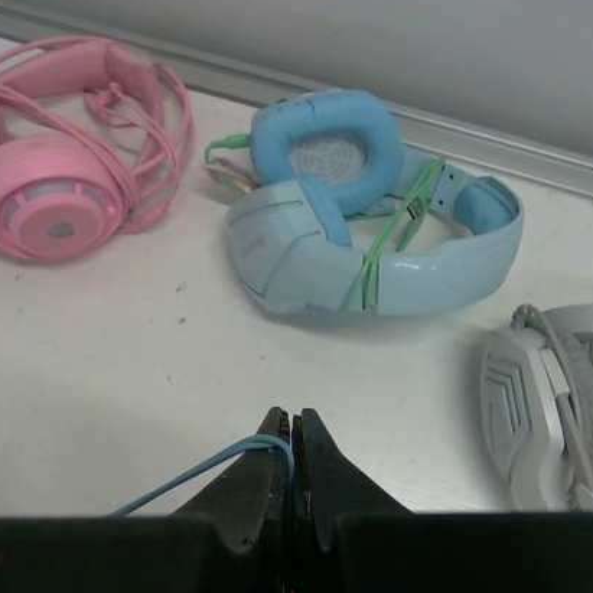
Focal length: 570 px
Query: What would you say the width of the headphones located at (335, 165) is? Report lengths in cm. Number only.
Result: 19.7
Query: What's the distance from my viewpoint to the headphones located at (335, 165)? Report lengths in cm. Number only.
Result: 43.2
